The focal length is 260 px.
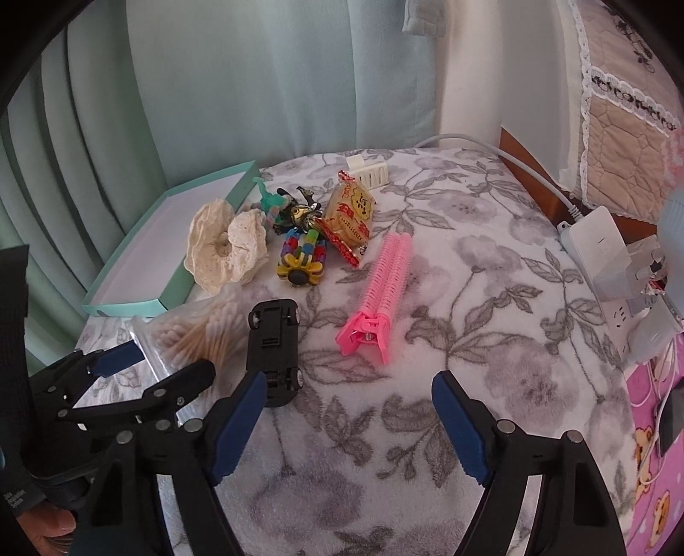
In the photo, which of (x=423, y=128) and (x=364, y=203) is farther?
(x=423, y=128)

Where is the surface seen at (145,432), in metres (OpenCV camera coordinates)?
(-0.068, 0.044, 0.061)

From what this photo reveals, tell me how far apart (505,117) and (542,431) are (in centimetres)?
41.2

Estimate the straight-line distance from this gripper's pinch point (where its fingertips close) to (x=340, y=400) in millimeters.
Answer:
35

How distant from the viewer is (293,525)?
0.353 ft

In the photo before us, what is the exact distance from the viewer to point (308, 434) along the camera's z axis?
0.470ft

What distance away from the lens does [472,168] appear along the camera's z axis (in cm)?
30.6

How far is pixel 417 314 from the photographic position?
183mm

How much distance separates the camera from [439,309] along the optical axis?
18.2 centimetres

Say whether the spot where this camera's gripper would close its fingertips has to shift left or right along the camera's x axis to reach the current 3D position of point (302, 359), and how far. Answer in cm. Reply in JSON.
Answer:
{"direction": "left", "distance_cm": 3.2}

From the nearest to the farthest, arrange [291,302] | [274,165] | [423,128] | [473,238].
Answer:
[291,302] → [473,238] → [423,128] → [274,165]

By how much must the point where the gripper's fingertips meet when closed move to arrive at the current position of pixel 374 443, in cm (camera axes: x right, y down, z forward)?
(1.5, 4.4, 0.5)

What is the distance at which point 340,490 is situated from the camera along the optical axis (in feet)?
0.392

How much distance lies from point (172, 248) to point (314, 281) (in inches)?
9.87

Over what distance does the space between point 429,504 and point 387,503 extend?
0.023 meters

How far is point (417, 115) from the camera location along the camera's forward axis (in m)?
0.323

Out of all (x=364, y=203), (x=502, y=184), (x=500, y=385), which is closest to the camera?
(x=500, y=385)

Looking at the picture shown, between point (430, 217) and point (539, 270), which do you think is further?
point (430, 217)

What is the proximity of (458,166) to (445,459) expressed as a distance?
0.355 m

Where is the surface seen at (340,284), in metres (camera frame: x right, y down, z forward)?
(-0.005, -0.014, 0.213)

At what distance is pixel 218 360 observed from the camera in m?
0.157

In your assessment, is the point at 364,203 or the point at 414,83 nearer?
the point at 364,203

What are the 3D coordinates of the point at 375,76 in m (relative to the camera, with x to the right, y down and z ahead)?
(0.040, -0.317, 0.268)

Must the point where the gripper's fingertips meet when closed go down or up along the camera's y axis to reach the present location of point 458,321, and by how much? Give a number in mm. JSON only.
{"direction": "up", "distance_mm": 22}

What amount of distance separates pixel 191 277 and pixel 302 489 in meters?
0.230

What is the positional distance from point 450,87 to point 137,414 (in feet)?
1.657

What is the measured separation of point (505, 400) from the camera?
13.2 centimetres
